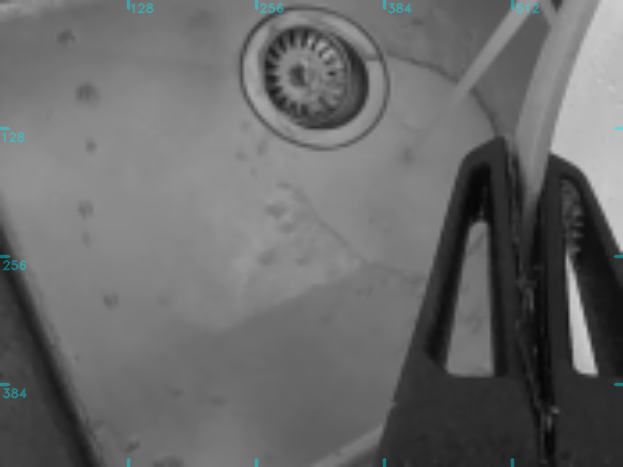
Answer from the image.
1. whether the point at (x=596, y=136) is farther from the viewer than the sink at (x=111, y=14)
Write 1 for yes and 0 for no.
0
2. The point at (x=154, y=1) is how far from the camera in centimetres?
~53.4 centimetres
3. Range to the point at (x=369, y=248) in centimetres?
~53.1 centimetres
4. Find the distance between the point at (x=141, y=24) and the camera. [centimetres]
~52.9 centimetres
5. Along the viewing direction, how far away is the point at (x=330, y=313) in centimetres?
~51.5 centimetres
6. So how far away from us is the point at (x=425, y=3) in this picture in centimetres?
~58.5 centimetres
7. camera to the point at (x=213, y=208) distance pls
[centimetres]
~51.5 centimetres
